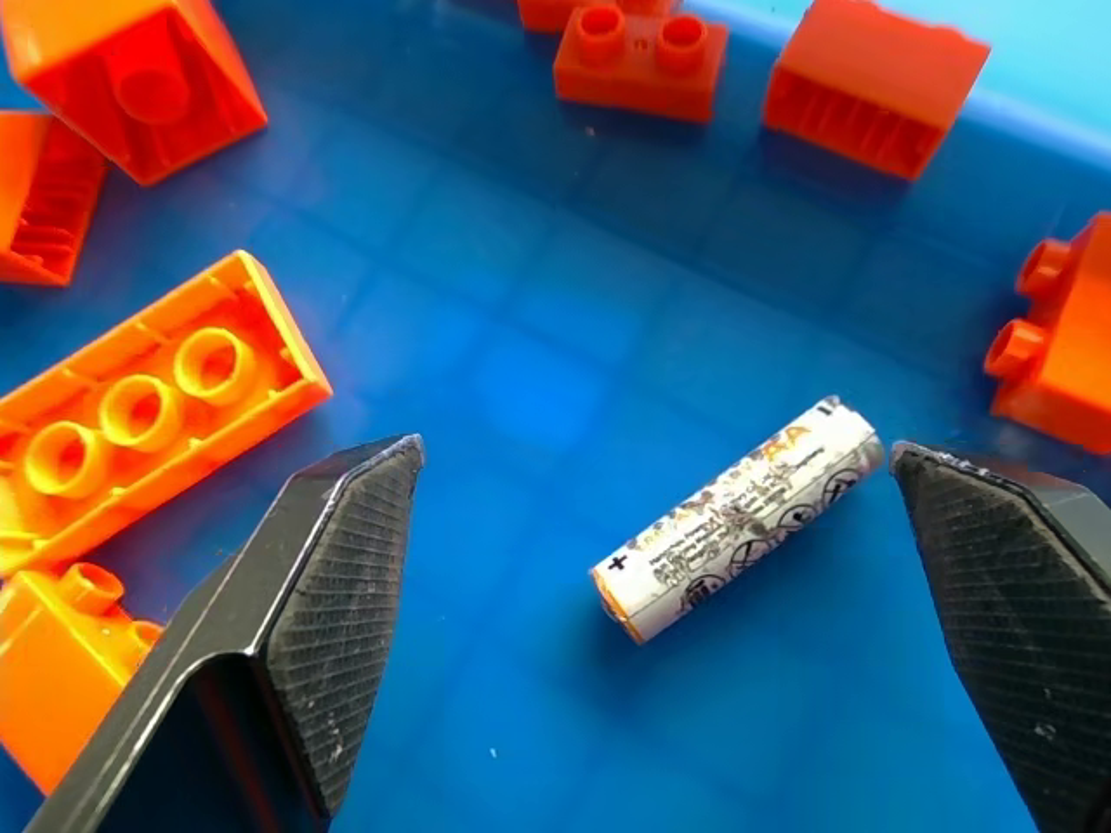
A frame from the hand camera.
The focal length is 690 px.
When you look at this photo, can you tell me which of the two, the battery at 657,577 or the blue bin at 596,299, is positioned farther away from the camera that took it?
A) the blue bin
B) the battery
A
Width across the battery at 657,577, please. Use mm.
13 millimetres
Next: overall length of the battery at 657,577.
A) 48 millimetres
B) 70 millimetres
A
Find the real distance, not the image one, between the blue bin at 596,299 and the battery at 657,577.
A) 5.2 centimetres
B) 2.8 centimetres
A
